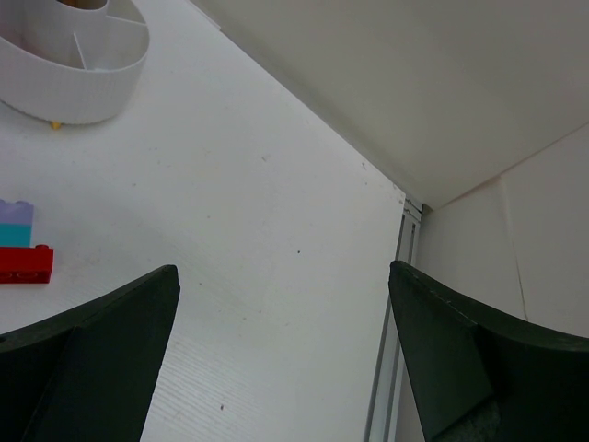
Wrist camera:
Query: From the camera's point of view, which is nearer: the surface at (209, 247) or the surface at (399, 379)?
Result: The surface at (209, 247), by the look of it.
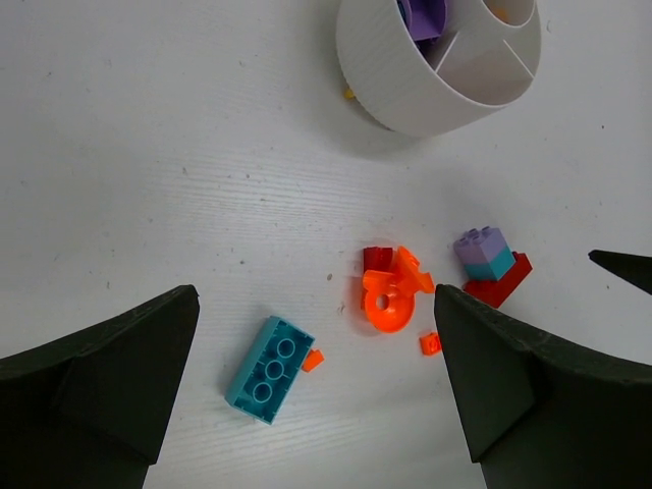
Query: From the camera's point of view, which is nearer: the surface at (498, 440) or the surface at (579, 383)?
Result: The surface at (579, 383), by the look of it.
